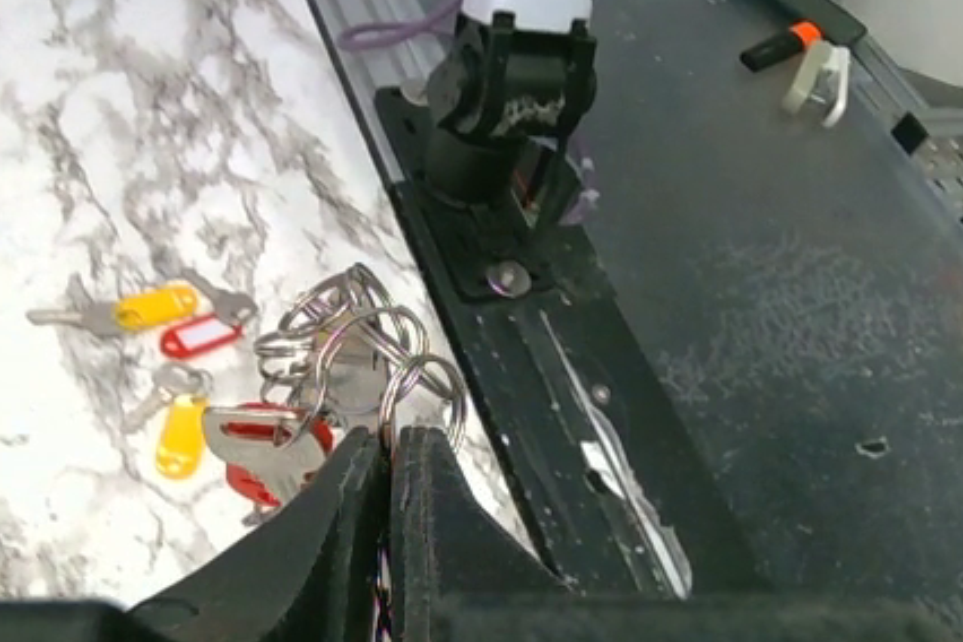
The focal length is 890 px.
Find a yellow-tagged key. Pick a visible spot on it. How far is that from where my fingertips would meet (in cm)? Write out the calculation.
Where the fingertips would meet: at (392, 448), depth ≈ 14.9 cm
Yellow-tagged key: at (168, 304), depth ≈ 51.2 cm
Forward = object depth − fingertip depth = 51.2 − 14.9 = 36.3 cm
Right of the fingertips ≈ -14.7 cm
Down from the fingertips ≈ -3.8 cm
Straight-line distance = √(forward² + right² + down²) = √(36.3² + (-14.7)² + (-3.8)²) = 39.3 cm
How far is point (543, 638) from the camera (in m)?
0.033
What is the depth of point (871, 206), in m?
0.749
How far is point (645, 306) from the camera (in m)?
0.611
